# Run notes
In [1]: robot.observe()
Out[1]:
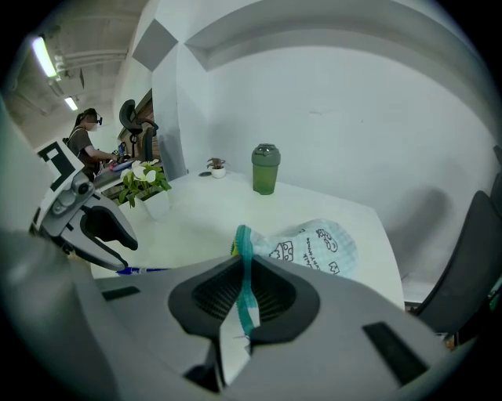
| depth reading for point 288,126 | 43.6 cm. |
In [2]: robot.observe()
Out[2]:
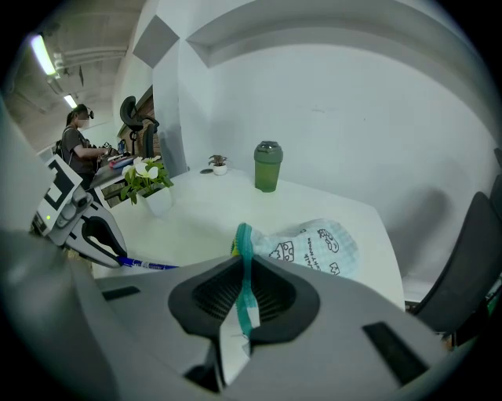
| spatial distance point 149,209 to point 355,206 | 61.2 cm. |
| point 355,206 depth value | 32.1 cm. |
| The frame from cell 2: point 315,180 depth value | 48.1 cm. |
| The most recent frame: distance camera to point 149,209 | 24.3 cm. |
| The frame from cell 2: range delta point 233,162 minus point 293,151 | 19.8 cm. |
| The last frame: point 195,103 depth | 49.5 cm. |
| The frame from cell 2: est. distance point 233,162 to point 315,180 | 45.1 cm. |
